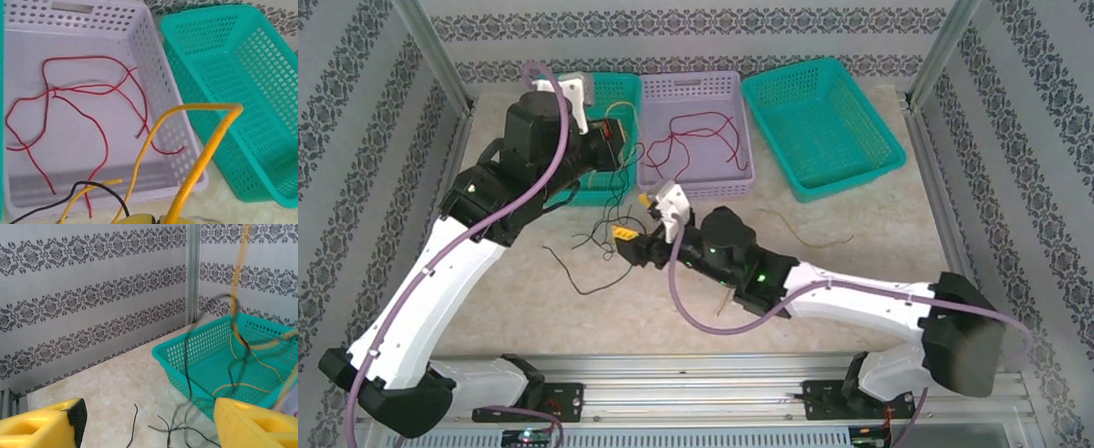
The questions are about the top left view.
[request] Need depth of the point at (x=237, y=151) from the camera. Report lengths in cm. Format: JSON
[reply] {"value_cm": 53.1}
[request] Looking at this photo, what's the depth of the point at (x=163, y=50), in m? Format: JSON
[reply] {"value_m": 0.585}
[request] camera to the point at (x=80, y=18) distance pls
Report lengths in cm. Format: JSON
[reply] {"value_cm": 60.7}
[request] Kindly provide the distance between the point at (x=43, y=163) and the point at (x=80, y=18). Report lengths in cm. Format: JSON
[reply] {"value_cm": 25.2}
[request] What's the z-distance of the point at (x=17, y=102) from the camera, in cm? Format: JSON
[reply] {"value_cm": 52.3}
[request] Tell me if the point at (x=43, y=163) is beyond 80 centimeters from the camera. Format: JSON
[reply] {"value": false}
